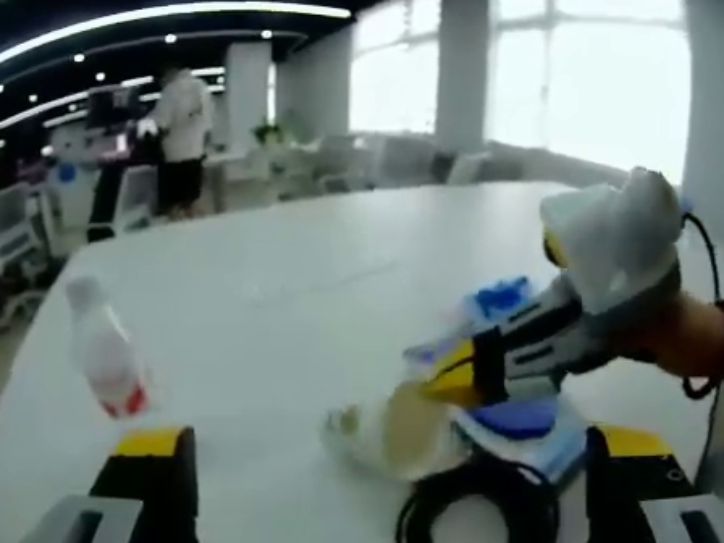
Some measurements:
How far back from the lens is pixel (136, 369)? 20.7 cm.
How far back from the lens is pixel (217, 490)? 21.7 cm.
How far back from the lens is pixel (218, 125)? 517.3 cm.
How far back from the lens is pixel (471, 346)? 23.0 cm.
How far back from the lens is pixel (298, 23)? 424.3 cm.
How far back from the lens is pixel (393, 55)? 344.2 cm.
